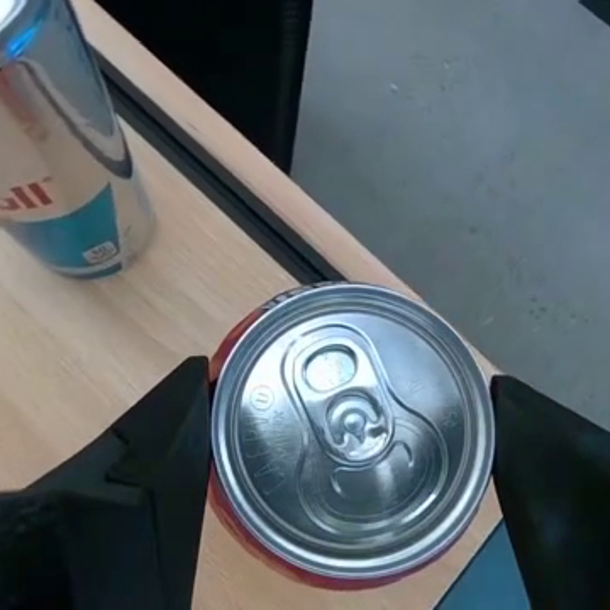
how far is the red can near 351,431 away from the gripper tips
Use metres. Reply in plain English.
Distance is 0.017 m.

